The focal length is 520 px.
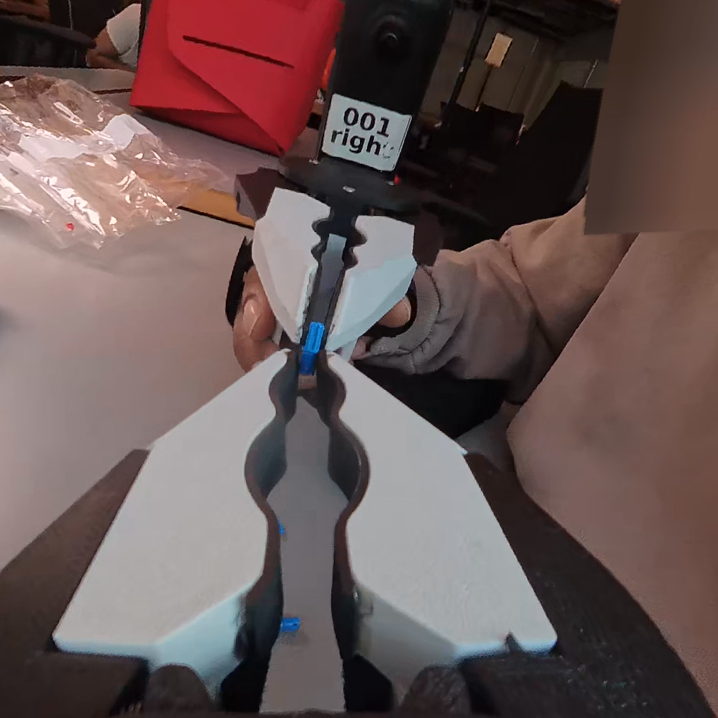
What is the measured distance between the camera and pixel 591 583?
0.240 feet

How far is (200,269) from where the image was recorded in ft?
1.629

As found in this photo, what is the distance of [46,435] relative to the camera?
24.5 cm

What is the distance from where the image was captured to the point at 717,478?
22.6cm

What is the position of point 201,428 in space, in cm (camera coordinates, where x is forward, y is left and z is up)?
(9.8, 3.2, -1.4)

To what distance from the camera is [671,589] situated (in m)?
0.220

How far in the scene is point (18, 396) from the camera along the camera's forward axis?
26.2cm

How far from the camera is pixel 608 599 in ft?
0.233

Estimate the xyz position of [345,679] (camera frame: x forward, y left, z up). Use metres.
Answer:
(0.186, 0.007, -0.124)

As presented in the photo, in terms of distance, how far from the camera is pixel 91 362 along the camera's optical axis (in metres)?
0.311

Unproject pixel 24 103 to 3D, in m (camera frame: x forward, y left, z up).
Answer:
(0.551, 0.367, 0.271)

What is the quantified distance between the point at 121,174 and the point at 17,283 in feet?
0.585

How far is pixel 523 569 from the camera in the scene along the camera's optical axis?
0.074 metres
